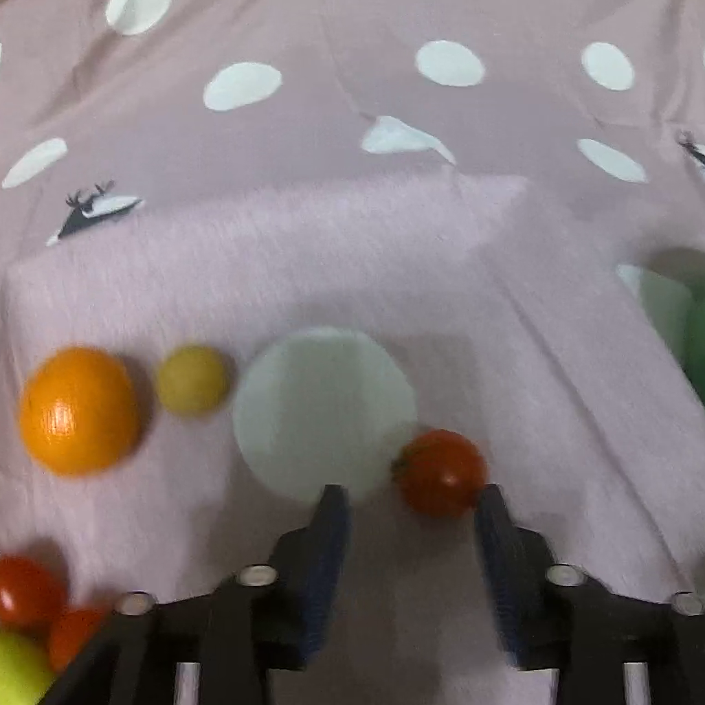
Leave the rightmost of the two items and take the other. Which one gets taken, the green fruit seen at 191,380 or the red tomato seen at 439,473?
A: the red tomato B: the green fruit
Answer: B
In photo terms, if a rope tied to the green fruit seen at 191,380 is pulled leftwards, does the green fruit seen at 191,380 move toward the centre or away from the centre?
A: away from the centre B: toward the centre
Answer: A
